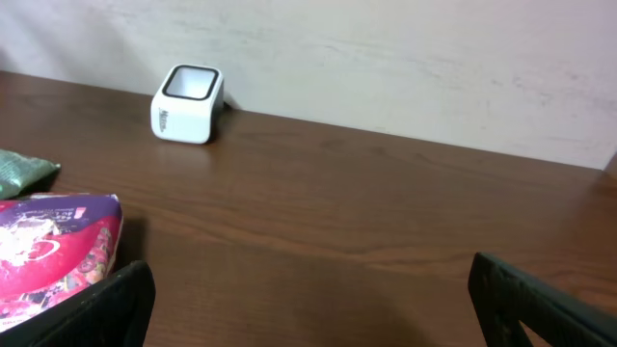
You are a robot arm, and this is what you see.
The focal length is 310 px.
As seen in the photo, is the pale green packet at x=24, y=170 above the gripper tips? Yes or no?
Yes.

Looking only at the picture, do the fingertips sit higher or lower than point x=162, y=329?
Higher.

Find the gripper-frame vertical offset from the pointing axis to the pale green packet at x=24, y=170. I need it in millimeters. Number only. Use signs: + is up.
-61

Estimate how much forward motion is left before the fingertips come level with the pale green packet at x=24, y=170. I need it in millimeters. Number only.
220

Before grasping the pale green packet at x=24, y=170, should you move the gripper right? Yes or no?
No.

